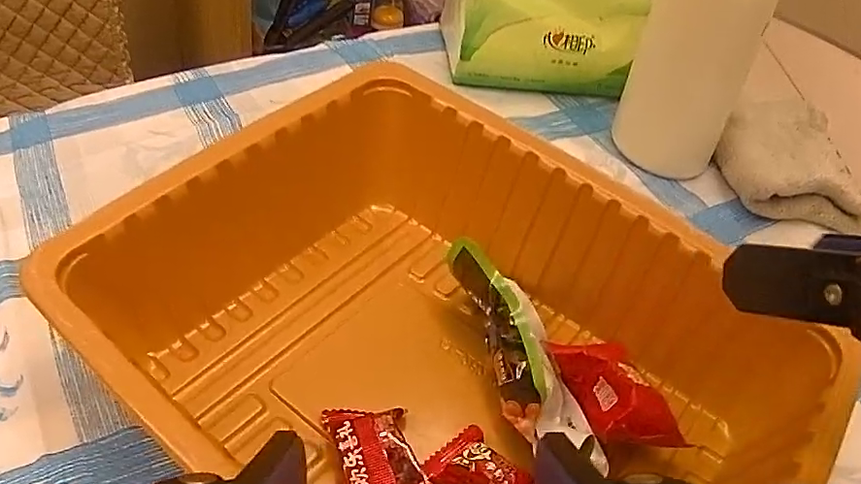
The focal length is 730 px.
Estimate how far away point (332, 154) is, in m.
0.351
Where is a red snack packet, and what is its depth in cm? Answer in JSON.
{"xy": [621, 407], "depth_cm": 27.9}
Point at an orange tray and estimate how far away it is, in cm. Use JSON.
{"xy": [276, 280], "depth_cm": 34.1}
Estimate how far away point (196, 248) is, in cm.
30.2
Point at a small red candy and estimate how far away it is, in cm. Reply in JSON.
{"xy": [465, 464], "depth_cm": 26.8}
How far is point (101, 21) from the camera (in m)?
0.943
